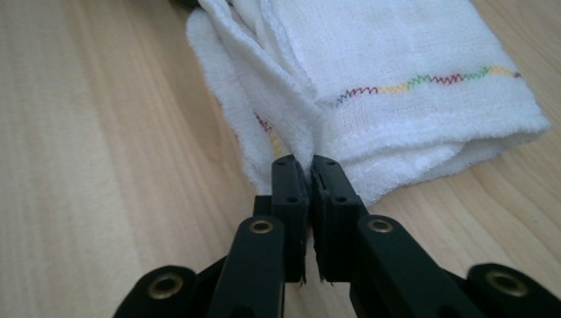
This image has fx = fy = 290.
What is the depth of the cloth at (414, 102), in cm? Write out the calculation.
Real span ≈ 13.1 cm
Endpoints: (220, 102), (535, 102)
Span in the image = 535 - 220 = 315 px
Depth = focal length * real span / span in the image = 290 * 13.1 / 315 = 12.1 cm
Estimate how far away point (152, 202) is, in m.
0.111
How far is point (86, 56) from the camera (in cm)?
13.4
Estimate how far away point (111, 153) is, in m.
0.117
